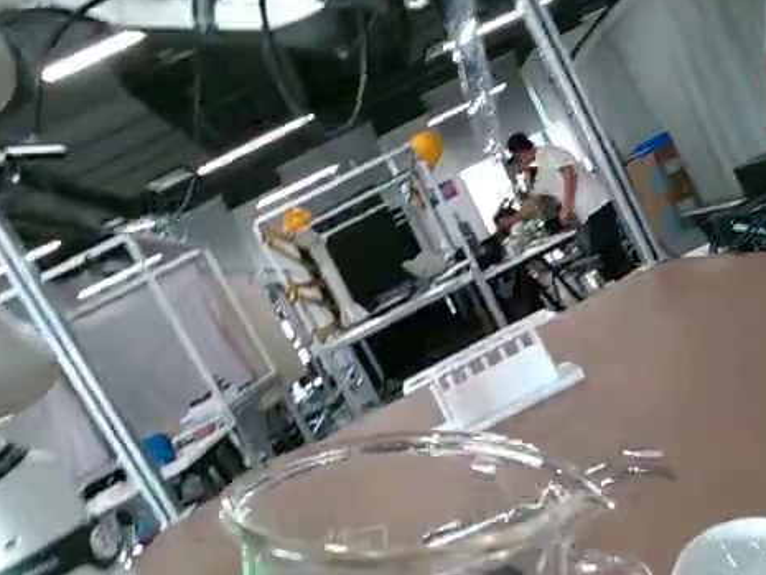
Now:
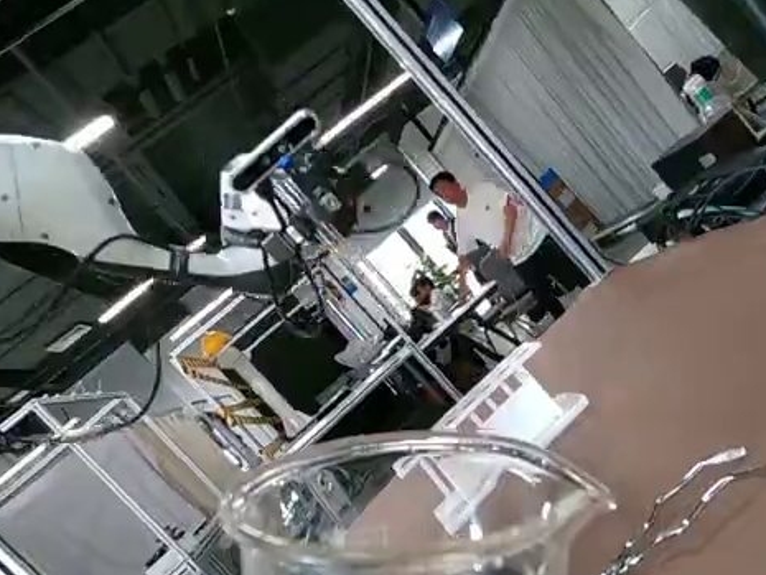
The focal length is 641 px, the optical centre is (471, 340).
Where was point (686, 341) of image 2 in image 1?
[679, 349]
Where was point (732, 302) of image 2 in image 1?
[731, 326]
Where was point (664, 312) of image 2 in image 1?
[679, 316]
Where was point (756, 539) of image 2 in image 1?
[633, 520]
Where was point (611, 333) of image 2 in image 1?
[632, 321]
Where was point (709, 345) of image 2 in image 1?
[693, 358]
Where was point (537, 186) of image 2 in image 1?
[617, 162]
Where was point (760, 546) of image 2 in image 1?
[632, 525]
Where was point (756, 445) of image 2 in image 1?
[672, 451]
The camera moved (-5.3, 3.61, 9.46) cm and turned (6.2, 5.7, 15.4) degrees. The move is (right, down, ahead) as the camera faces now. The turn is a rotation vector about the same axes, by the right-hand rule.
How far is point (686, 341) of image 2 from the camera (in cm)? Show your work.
In image 1: (679, 349)
Lens distortion: small
Corrected for the turn = (679, 349) rotated by (-6.2, -5.7, -15.4) degrees = (616, 371)
Parallax in x = 616 − 686 = -70 px
Pixels from centre = 616 − 471 = 145 px
Depth = (focal length × move right − pixels from centre × move ahead) ÷ parallax = (641 × (-5.3) − 145 × 9.46) ÷ (-70) = (-3397.3 − 1371.7) ÷ (-70) = -4769 ÷ (-70) = 68.1 cm
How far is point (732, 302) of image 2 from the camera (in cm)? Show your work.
In image 1: (731, 326)
Lens distortion: small
Corrected for the turn = (731, 326) rotated by (-6.2, -5.7, -15.4) degrees = (656, 336)
Parallax in x = 656 − 732 = -76 px
Pixels from centre = 656 − 471 = 185 px
Depth = (focal length × move right − pixels from centre × move ahead) ÷ parallax = (641 × (-5.3) − 185 × 9.46) ÷ (-76) = (-3397.3 − 1750.1) ÷ (-76) = -5147.4 ÷ (-76) = 67.7 cm
